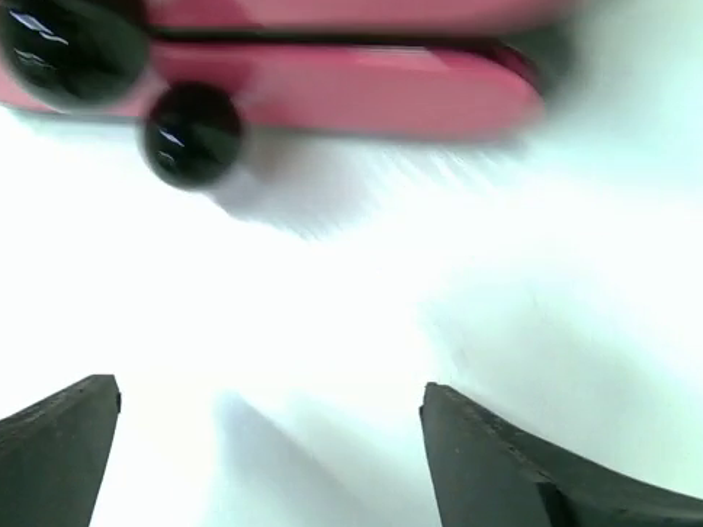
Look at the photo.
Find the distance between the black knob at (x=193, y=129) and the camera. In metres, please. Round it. 0.15
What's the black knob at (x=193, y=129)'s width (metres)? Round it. 0.03
